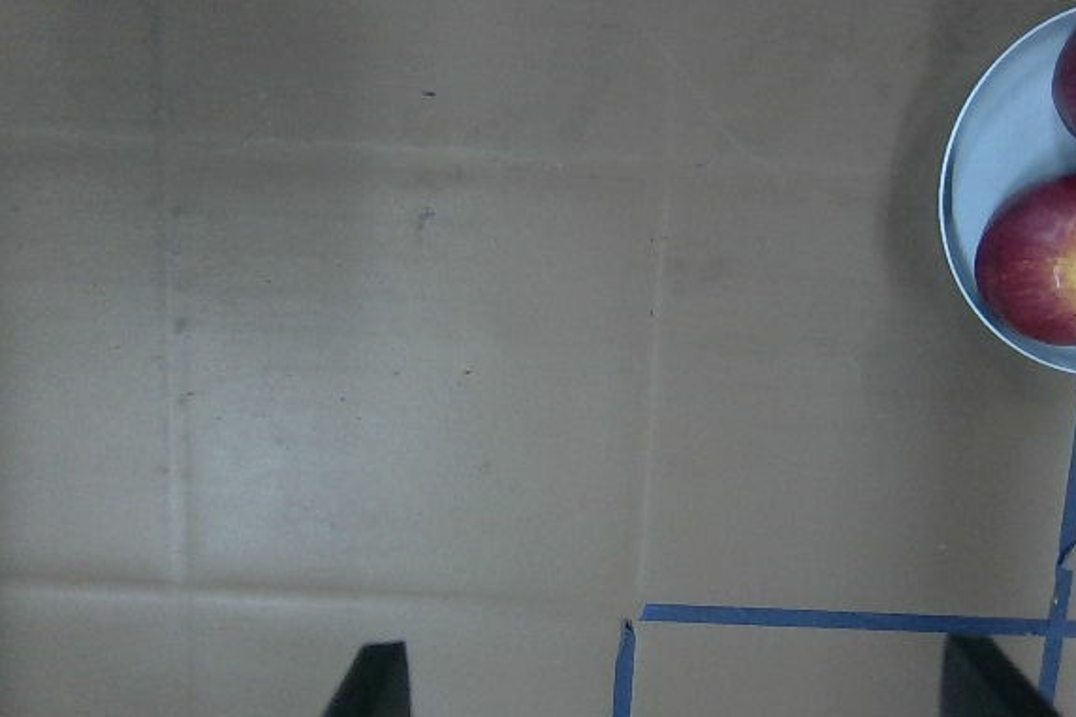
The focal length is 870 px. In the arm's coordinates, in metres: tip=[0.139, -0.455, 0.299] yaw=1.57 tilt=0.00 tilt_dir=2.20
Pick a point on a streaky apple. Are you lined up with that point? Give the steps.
Streaky apple: at (1073, 260)
Spot straight below the gripper: (630, 402)
Error right in the image ≈ 0.196 m
Error up in the image ≈ 0.070 m
Image right, in the arm's axes = (cos(yaw), sin(yaw)) = (cos(1.57), sin(1.57)) = (0.001, 1.000)
Image up, in the arm's axes = (-sin(yaw), cos(yaw)) = (-1.000, 0.001)
Move = error right × image right + error up × image up = 0.196 × (0.001, 1.000) + 0.070 × (-1.000, 0.001) = (-0.070, 0.196) m
Goal = tip + move = (0.139, -0.455) + (-0.070, 0.196) = (0.069, -0.259) m
Distance to move = √((-0.070)² + 0.196²) = 0.208 m
Lined up (within 0.02 m)? 0.208 ≥ 0.02, so no
